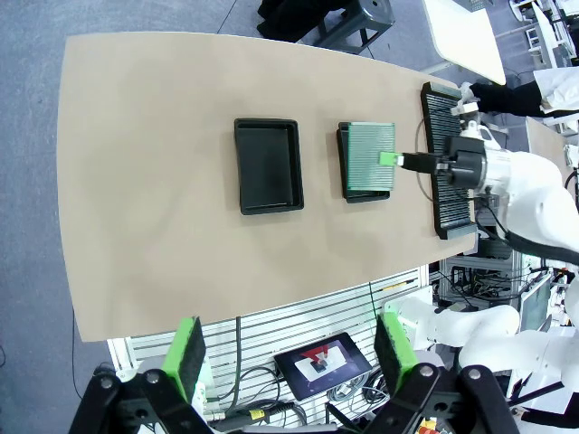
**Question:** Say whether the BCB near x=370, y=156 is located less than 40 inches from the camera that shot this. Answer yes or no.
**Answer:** Yes.

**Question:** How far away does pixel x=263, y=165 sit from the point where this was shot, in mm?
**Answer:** 665 millimeters.

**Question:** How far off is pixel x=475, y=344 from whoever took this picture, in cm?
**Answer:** 72.7 centimeters.

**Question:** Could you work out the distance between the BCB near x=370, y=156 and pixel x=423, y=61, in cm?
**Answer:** 220.6 centimeters.

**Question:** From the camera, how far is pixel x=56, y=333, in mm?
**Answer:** 1154 millimeters.

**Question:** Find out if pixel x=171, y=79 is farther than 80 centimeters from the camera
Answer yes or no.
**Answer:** No.

